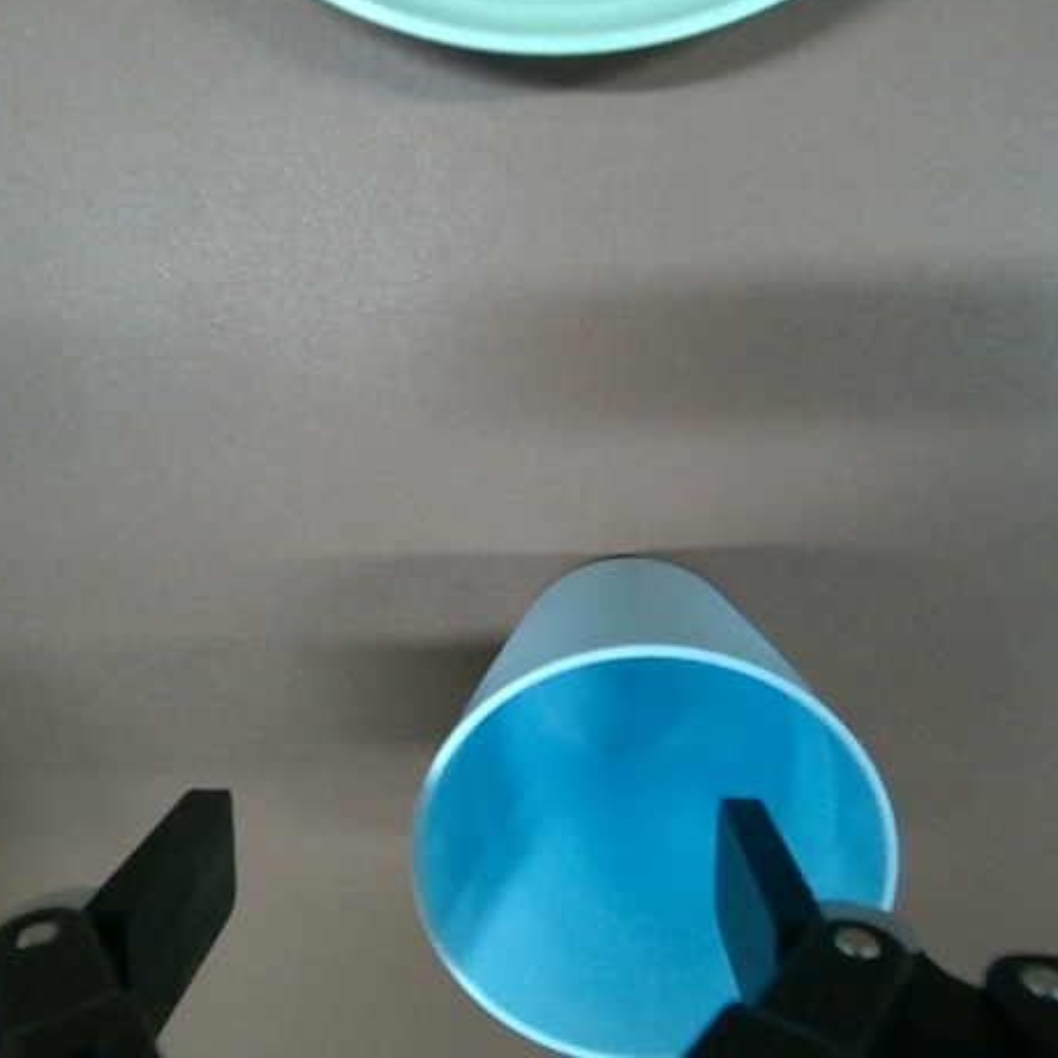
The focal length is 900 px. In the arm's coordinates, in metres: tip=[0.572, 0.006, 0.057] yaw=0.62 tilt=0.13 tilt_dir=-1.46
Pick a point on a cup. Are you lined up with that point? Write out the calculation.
Cup: pixel (634, 705)
Where the gripper would land: (475, 851)
Error right in the picture ≈ 0.032 m
Error up in the picture ≈ 0.002 m
Picture right, in the arm's axes = (cos(yaw), sin(yaw)) = (cos(0.62), sin(0.62)) = (0.814, 0.581)
Picture up, in the arm's axes = (-sin(yaw), cos(yaw)) = (-0.581, 0.814)
Move = error right × picture right + error up × picture up = 0.032 × (0.814, 0.581) + 0.002 × (-0.581, 0.814) = (0.025, 0.020) m
Target = tip + move = (0.572, 0.006) + (0.025, 0.020) = (0.597, 0.026) m
Distance to move = √(0.025² + 0.020²) = 0.032 m
Lined up (within 0.02 m)? 0.032 ≥ 0.02, so no
